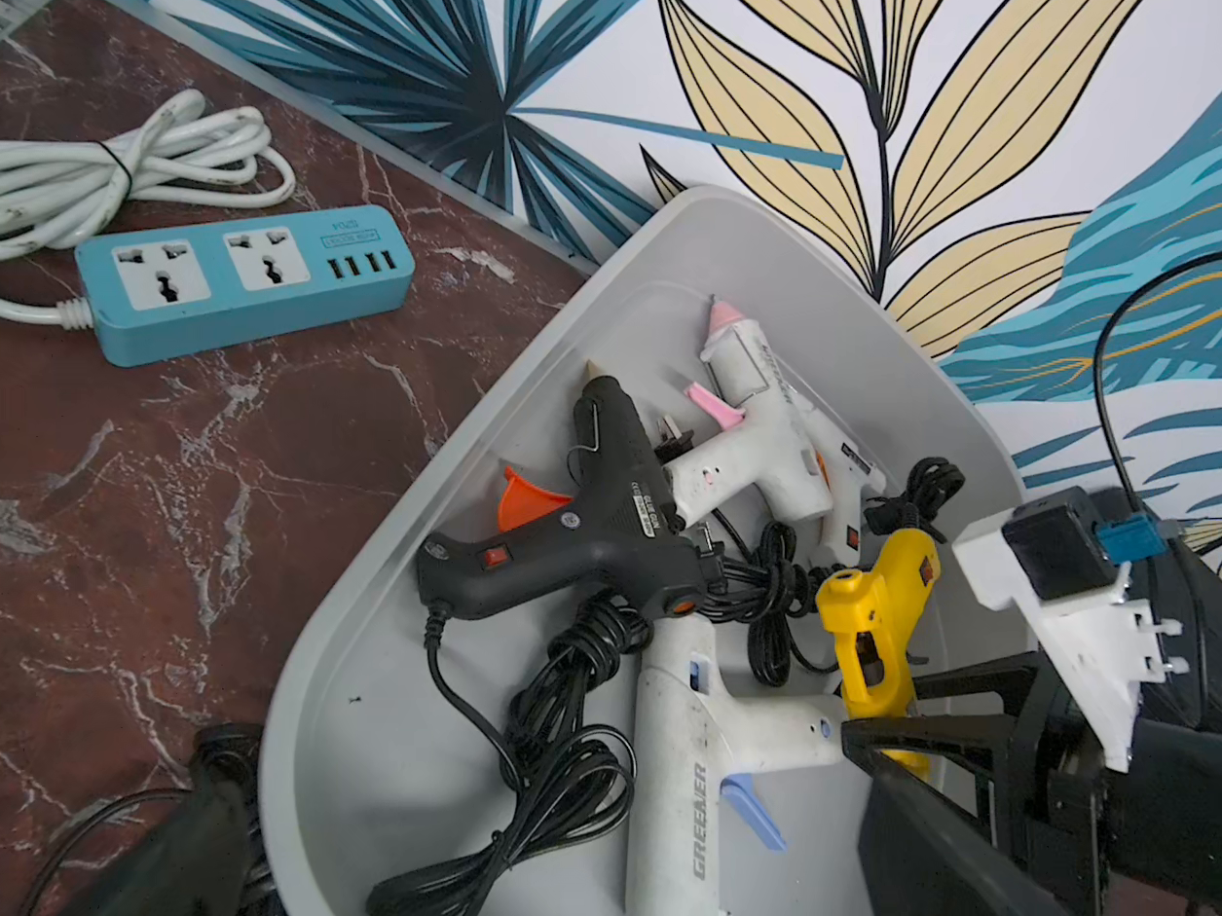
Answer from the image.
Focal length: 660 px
**Question:** The black glue gun at pixel <615, 537> needs to end up where the blue trigger at pixel <739, 789> is; how far left/right, up/down and forward/back should it go by the camera's axes? Give it in cm. Positive means left and up and forward.
**Answer:** (-6.5, -12.3, 0.8)

**Question:** right or left: to end up in the horizontal centre of the frame, which way does the blue power strip move?
**Answer:** right

**Question:** From what you can see on screen, is the blue power strip up or down from the blue trigger?
**Answer:** up

